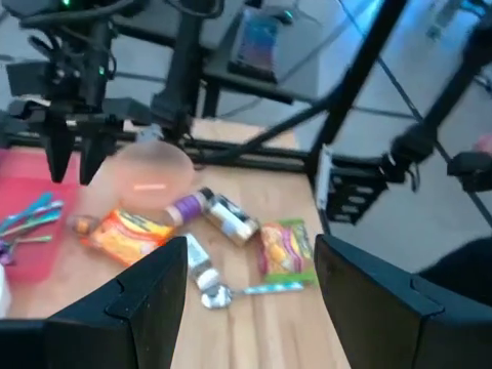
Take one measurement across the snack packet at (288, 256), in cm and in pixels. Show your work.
Physical span ≈ 13.1 cm
Edge pixels: (288, 219), (288, 281)
Span in the image = 281 - 219 = 62 px
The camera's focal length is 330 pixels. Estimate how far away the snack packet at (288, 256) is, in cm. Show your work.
Depth = focal length × physical span / span in the image = 330 × 13.1 / 62 = 69.7 cm
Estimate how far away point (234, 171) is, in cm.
83.1
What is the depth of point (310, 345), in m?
0.57
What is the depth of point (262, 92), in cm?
101.1
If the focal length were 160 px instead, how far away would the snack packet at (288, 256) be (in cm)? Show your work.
Depth = focal length × physical span / span in the image = 160 × 13.1 / 62 = 33.8 cm
